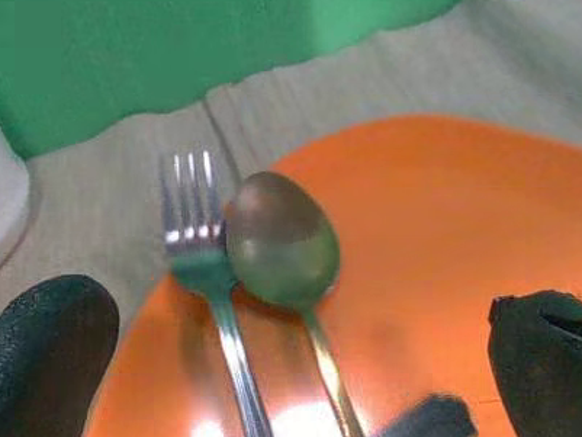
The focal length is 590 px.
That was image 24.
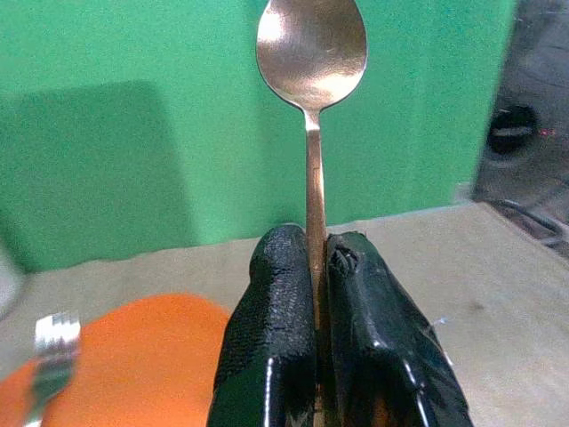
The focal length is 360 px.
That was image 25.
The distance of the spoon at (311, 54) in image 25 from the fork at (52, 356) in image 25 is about 285 mm.
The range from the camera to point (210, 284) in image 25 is 358 mm.
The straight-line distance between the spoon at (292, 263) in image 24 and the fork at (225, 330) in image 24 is 33 mm.
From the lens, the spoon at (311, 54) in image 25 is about 122 mm away.
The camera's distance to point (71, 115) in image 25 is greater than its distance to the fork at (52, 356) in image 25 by 55 mm.
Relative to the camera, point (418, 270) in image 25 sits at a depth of 352 mm.
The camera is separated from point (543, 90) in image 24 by 293 mm.
